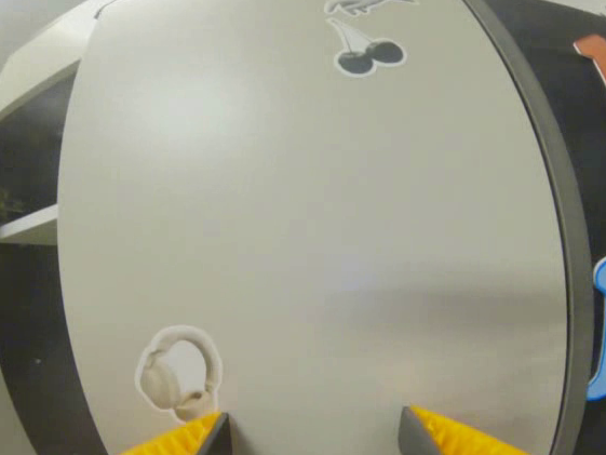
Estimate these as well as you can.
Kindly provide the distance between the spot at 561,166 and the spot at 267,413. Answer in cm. 19.3 cm
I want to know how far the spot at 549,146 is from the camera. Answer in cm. 13.8 cm
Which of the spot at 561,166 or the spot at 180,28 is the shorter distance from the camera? the spot at 561,166
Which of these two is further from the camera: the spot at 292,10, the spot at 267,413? the spot at 292,10
